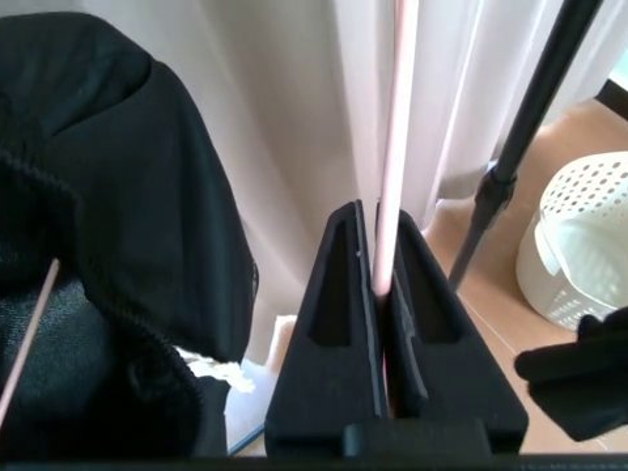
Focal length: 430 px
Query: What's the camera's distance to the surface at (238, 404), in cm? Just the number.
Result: 113.7
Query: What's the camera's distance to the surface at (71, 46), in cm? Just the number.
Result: 25.4
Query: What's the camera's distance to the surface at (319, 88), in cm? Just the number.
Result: 56.8
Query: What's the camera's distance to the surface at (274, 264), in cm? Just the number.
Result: 82.9
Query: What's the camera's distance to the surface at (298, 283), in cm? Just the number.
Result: 94.0
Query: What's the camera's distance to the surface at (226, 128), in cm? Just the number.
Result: 55.8
